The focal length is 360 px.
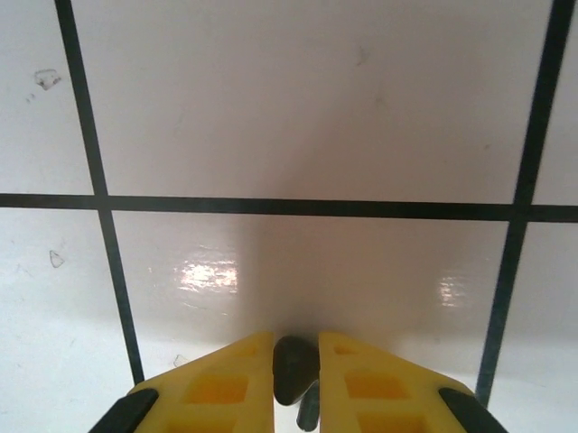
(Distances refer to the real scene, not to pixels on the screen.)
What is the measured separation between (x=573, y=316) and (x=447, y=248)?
1.36 inches

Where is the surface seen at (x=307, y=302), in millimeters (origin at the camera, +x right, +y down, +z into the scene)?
(5, 21, 93)

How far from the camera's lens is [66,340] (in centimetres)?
11.0

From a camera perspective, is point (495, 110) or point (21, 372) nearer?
point (495, 110)

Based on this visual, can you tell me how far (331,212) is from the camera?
0.274 feet

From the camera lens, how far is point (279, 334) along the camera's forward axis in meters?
0.097

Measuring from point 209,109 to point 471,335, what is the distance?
8.4 centimetres

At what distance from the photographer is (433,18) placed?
6.8 centimetres

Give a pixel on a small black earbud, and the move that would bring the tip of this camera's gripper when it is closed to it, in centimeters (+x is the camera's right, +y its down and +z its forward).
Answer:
[293,372], offset (-0.1, 0.5, -0.1)

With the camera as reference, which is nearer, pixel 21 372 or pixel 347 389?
pixel 347 389

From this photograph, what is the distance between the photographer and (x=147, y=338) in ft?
0.343

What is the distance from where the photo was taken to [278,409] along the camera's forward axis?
10.7 cm

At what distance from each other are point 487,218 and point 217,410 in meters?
0.067

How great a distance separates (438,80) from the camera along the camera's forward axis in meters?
0.071

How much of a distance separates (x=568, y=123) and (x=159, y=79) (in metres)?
0.086

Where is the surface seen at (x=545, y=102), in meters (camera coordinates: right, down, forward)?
(0.051, -0.023, 0.070)

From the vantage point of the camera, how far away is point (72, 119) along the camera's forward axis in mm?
85

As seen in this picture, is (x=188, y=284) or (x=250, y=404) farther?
(x=188, y=284)
